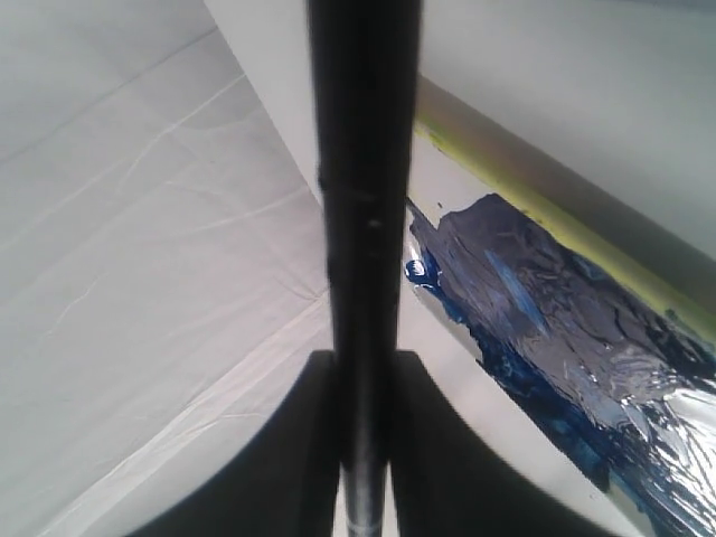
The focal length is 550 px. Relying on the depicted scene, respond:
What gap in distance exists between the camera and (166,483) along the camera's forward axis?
817 millimetres

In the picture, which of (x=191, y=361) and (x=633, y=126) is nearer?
(x=633, y=126)

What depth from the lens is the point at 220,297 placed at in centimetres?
66.6

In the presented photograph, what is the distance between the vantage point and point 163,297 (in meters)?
0.62

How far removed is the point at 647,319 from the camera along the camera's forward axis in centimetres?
14.9

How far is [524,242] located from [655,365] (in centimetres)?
5.3

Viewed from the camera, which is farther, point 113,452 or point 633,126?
point 113,452

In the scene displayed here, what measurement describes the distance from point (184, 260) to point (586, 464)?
0.46 metres

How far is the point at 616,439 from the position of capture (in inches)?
9.07

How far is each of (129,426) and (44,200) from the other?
1.118 ft

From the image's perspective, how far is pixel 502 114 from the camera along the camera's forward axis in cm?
15.5

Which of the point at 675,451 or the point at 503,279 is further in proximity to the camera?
the point at 503,279

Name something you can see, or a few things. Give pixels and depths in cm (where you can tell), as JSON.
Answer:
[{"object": "tray", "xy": [537, 206], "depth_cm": 14.6}, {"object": "brush", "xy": [364, 168]}]

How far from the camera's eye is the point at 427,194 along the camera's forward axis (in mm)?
241

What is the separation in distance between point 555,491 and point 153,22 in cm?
51.0

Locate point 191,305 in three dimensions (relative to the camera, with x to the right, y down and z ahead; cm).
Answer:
(-19.5, 7.3, 64.9)

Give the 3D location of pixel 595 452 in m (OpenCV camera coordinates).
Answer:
(0.116, 0.102, 0.270)

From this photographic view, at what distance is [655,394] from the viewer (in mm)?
173
